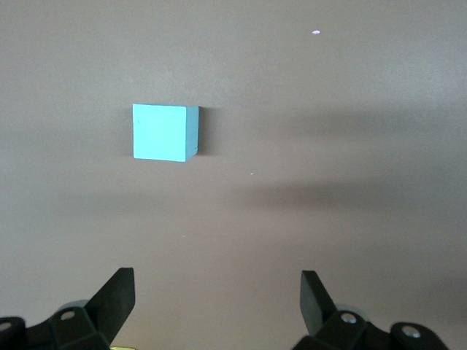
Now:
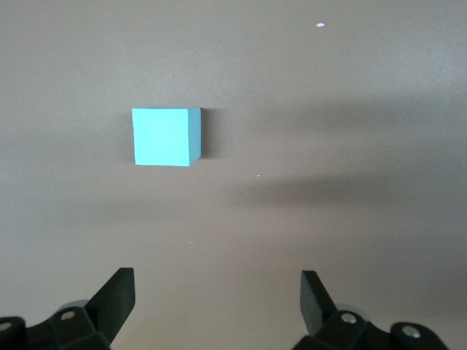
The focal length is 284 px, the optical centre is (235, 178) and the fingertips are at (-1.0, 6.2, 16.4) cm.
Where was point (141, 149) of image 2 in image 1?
[140, 143]
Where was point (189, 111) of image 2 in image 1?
[187, 109]
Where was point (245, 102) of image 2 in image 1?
[242, 103]
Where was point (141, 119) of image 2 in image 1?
[141, 114]
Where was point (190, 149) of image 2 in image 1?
[186, 145]
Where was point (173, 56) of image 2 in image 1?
[174, 55]
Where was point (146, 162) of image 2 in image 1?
[144, 156]
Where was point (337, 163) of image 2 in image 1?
[330, 166]
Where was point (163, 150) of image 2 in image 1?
[161, 145]
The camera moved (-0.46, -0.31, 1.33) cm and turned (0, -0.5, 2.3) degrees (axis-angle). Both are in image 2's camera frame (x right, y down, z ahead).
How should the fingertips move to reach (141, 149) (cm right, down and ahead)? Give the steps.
Same point in image 1: (140, 143)
Lens distortion: small
Without the rotation = (140, 143) rotated by (0, 0.5, -2.3) degrees = (141, 147)
Shift in y = 147 - 149 = -2 px, too small to triangulate
Depth by eye ≈ 29.4 cm
Right of the camera = (x - centre x) × depth / focal length = (141 - 235) × 29.4 / 284 = -9.7 cm
Down from the camera = (y - centre y) × depth / focal length = (149 - 178) × 29.4 / 284 = -3.0 cm
Offset = (right, down, depth) - fingertips = (-9.7, -3.0, 29.4) - (-1.0, 6.2, 16.4) = (-8.7, -9.2, 13.0) cm
Between the fingers? no
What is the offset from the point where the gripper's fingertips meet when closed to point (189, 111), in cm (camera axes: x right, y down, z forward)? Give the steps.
Same point in image 1: (187, 109)
Lens distortion: small
Without the rotation = (187, 109) rotated by (0, 0.5, -2.3) degrees = (187, 111)
Shift in x = 187 - 189 = -2 px, too small to triangulate
Depth by eye ≈ 28.7 cm
Right of the camera = (x - centre x) × depth / focal length = (189 - 235) × 28.7 / 284 = -4.6 cm
Down from the camera = (y - centre y) × depth / focal length = (111 - 178) × 28.7 / 284 = -6.8 cm
Offset = (right, down, depth) - fingertips = (-4.6, -6.8, 28.7) - (-1.0, 6.2, 16.4) = (-3.6, -13.0, 12.3) cm
Between the fingers? no
